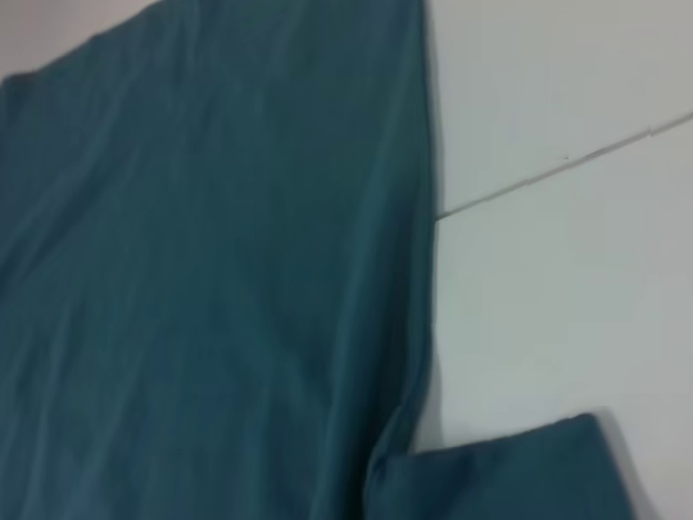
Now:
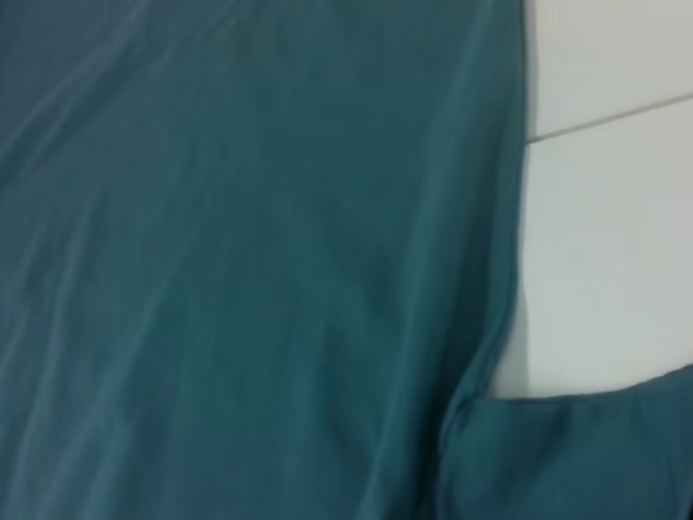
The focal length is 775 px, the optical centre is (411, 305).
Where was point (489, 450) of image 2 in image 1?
[404, 502]
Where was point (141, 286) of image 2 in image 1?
[115, 377]
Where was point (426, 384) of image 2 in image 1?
[351, 447]
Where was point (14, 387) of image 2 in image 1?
[10, 478]
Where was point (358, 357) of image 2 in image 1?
[298, 426]
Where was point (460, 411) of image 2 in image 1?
[379, 469]
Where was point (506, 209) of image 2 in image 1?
[420, 281]
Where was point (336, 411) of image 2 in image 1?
[280, 478]
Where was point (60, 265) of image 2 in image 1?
[47, 363]
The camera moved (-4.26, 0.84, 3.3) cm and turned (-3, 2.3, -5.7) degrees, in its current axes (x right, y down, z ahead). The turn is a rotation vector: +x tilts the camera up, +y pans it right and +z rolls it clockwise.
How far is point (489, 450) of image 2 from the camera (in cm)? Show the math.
In image 1: (404, 502)
Lens distortion: small
Without the rotation = (404, 502) rotated by (3, -2.3, 5.7) degrees = (356, 456)
Disparity in x = 356 - 489 = -133 px
Pixels from centre = 356 - 411 = -55 px
Depth = (focal length * move right - pixels from centre * move ahead) / disparity = (775 * (-4.26) - (-55) * 3.3) / (-133) = (-3301.5 - (-181.5)) / (-133) = -3120 / (-133) = 23.5 cm
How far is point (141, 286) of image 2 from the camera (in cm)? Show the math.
In image 1: (115, 377)
Lens distortion: small
Without the rotation = (115, 377) rotated by (3, -2.3, 5.7) degrees = (76, 305)
Disparity in x = 76 - 141 = -65 px
Pixels from centre = 76 - 411 = -335 px
Depth = (focal length * move right - pixels from centre * move ahead) / disparity = (775 * (-4.26) - (-335) * 3.3) / (-65) = (-3301.5 - (-1105.5)) / (-65) = -2196 / (-65) = 33.8 cm
